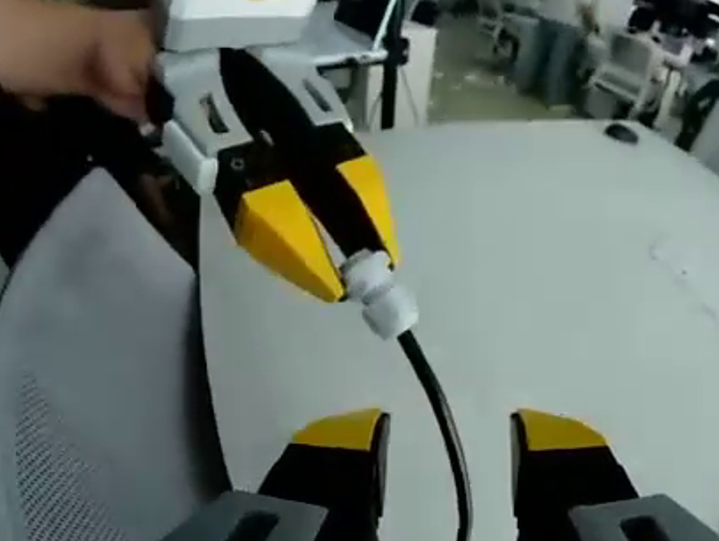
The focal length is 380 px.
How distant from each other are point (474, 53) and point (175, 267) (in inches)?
191.79

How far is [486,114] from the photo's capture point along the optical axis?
2.705 metres

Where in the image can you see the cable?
[433,386]

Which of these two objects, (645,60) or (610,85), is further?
(610,85)

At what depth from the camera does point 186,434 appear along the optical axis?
269mm

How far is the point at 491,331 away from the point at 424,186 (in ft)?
0.854

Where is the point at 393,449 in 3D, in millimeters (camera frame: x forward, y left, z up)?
(264, -20, -138)

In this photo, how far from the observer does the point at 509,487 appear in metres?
0.233

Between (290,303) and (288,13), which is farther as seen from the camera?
(290,303)

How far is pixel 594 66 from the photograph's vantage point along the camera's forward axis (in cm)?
254.1

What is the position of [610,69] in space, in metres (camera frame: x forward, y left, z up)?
(2.130, -1.915, 1.575)

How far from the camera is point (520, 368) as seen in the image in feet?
1.018

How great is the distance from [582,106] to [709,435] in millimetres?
3520

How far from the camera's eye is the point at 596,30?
96.43 inches

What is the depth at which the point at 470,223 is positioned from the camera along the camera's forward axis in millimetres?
465

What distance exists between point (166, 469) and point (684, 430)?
0.455m

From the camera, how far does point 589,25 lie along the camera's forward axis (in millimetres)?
2419

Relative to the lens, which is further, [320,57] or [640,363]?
[320,57]
